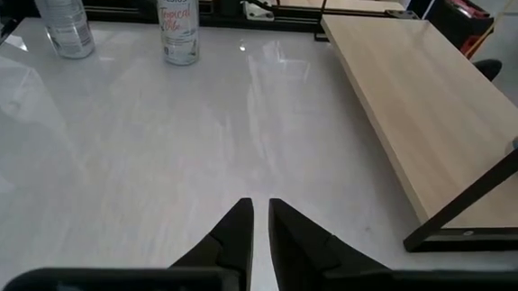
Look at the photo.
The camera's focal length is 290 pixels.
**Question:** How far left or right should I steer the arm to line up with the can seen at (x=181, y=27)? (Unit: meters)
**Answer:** 0.085 m to the left to line up with the can seen at (x=181, y=27).

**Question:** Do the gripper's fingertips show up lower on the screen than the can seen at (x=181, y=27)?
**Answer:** Yes.

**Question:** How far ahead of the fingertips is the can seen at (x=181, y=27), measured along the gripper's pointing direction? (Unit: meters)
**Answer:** It's 0.342 m.

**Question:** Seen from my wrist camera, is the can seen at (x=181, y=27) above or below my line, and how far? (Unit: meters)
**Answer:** 0.088 m up relative to the gripper axis.

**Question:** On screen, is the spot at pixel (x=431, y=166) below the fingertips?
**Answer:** No.

